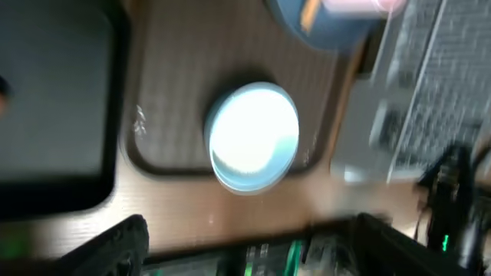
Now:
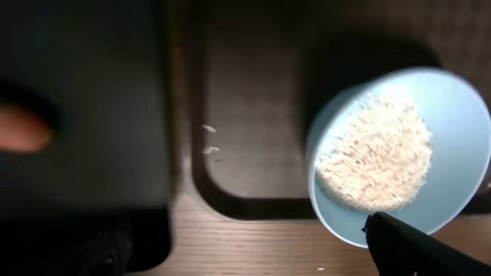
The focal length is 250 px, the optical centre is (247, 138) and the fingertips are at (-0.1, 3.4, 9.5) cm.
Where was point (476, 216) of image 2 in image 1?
[295, 180]
